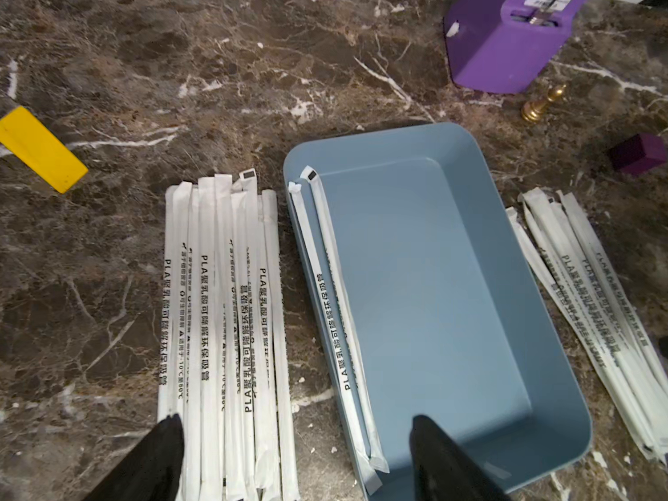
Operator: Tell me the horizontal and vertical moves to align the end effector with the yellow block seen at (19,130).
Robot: 20.4cm to the left, 6.7cm up
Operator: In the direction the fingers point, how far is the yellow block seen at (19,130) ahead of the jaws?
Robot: 18.0cm
